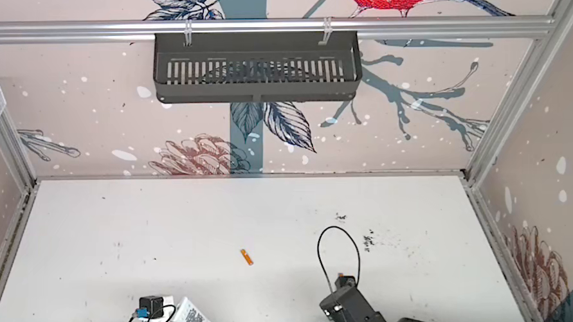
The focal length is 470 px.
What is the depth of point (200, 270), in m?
1.063
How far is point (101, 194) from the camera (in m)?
1.218
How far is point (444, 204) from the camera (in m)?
1.187
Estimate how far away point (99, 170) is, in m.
1.295
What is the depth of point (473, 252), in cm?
108.7
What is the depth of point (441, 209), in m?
1.172
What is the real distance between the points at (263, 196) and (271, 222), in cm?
9.7
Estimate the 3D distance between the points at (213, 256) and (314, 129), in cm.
42.1
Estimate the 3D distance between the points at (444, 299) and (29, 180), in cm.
108.1
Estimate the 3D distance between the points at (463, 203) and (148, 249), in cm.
80.4
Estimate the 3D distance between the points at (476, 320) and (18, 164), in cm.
115.7
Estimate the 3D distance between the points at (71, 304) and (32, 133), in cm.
47.2
